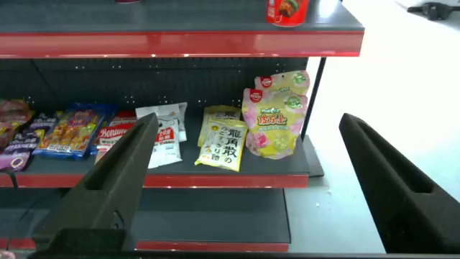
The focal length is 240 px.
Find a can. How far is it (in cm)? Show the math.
Location: (286, 11)
Opposite edges: (267, 13), (305, 13)
Span in pixels = 305 − 267 = 38 px
Real span ≈ 6.1 cm
Distance = focal length × real span / span in pixels = 240 × 6.1 / 38 = 38.5 cm
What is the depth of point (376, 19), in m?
2.577
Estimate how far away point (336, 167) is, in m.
1.328
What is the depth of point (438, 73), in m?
1.967
